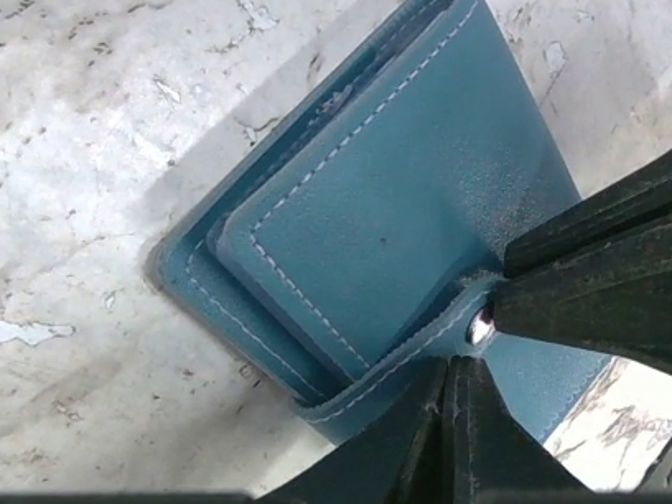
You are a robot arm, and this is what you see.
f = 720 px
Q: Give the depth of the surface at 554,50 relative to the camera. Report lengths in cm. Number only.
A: 16.9
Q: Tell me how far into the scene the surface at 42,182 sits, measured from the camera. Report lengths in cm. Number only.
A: 11.9
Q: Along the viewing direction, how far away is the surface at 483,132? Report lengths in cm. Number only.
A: 14.0
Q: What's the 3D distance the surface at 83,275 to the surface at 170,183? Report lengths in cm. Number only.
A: 2.0
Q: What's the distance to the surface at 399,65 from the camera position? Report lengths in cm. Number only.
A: 12.9
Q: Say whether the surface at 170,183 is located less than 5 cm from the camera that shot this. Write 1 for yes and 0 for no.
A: 0
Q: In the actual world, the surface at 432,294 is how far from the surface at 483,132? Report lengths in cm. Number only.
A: 3.4
